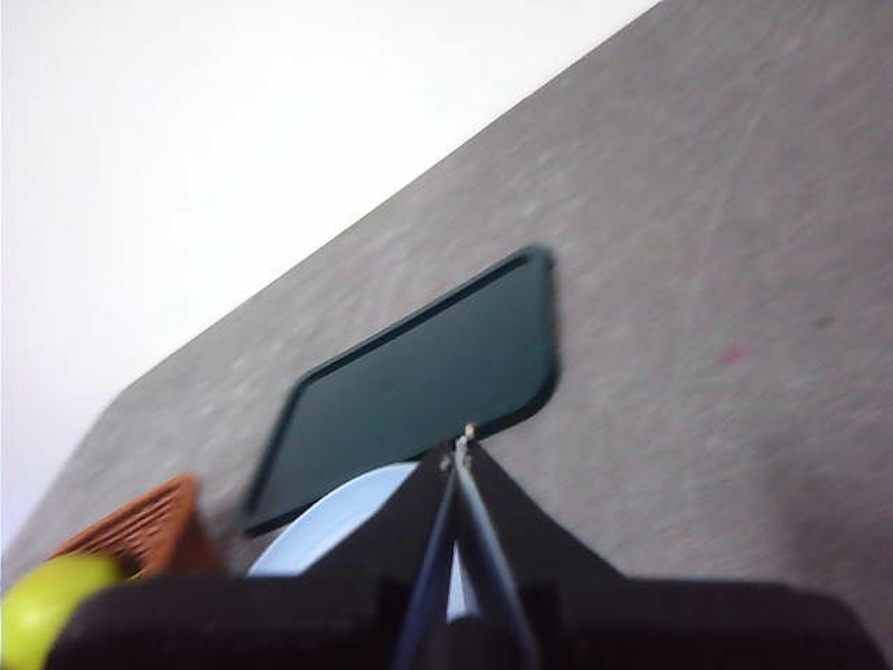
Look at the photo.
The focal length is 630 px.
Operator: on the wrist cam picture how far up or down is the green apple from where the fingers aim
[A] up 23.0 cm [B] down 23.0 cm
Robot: B
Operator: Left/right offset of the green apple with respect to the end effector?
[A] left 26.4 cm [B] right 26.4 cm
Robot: A
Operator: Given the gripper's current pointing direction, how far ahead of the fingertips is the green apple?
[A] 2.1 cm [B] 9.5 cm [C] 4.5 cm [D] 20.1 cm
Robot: D
